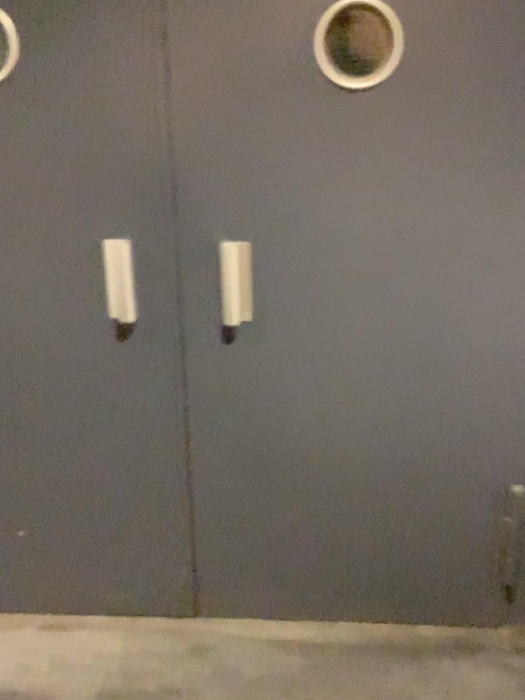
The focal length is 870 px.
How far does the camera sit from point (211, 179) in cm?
214

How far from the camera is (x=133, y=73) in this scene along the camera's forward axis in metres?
2.08

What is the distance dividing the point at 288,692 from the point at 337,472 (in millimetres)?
579

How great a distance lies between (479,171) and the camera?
208 centimetres

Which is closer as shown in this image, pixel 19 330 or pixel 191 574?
pixel 19 330

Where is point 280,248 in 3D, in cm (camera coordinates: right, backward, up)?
(5, -218, 25)

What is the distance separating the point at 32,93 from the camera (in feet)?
6.94

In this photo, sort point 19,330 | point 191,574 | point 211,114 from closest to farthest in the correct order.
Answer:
point 211,114 < point 19,330 < point 191,574

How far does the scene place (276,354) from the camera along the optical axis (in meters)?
2.27

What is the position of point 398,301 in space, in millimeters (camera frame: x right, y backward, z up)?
(343, -2198, 122)

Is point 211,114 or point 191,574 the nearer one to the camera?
point 211,114

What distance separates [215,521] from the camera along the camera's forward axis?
8.01ft

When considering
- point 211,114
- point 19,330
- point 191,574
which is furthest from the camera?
point 191,574

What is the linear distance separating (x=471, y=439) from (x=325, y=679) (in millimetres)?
735

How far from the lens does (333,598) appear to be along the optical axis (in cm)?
248

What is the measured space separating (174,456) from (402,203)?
906mm

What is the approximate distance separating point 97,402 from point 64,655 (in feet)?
2.26

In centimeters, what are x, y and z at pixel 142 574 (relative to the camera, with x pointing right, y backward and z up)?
(-35, -252, -65)

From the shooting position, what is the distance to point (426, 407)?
89.7 inches

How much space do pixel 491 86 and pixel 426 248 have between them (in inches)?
15.8

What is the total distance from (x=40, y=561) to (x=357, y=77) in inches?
62.5

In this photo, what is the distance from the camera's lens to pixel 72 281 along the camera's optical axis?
225cm
